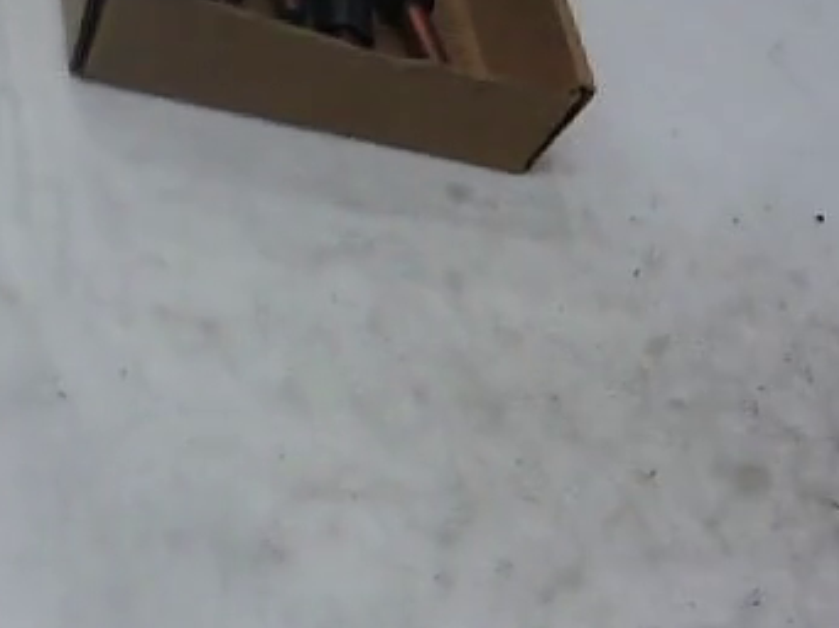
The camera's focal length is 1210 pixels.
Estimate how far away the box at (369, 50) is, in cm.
36.6
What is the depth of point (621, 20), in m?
0.49
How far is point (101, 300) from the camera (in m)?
0.30
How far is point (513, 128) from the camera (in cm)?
38.5
